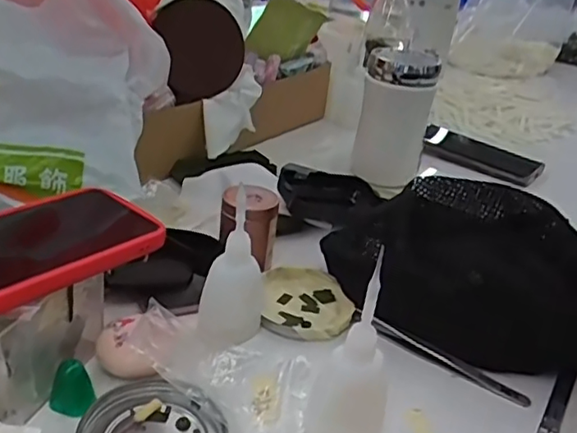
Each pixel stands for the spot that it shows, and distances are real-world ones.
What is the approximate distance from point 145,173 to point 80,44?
156mm

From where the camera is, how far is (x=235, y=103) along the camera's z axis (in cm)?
63.3

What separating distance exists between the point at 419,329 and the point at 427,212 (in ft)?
0.29

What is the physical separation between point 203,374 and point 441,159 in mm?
507

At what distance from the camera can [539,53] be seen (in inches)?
49.74

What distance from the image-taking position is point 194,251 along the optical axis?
47.2cm

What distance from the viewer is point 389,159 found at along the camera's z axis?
726 millimetres

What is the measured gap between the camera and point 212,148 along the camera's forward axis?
643 mm

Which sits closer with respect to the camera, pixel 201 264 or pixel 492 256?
pixel 492 256

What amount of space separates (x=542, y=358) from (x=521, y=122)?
0.60 metres

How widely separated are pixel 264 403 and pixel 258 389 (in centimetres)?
1.2

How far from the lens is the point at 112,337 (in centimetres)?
37.2

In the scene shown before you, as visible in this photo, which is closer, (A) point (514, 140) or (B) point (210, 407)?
(B) point (210, 407)

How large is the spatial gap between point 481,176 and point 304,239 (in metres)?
0.33

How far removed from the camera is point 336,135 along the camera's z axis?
2.626 feet

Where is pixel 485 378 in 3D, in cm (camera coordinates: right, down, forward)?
(13.3, 10.9, 40.6)

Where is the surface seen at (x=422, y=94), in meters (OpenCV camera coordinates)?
(0.140, -0.128, 0.629)

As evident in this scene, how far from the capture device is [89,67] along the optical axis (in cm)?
49.6

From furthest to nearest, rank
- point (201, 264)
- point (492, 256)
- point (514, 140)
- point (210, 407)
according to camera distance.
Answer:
point (514, 140)
point (201, 264)
point (492, 256)
point (210, 407)

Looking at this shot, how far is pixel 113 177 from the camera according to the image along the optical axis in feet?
1.64

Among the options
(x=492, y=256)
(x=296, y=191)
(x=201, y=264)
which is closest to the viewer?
(x=492, y=256)

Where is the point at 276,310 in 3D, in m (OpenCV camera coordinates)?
(-0.009, 0.071, 0.449)

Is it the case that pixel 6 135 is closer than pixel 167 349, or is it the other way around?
pixel 167 349
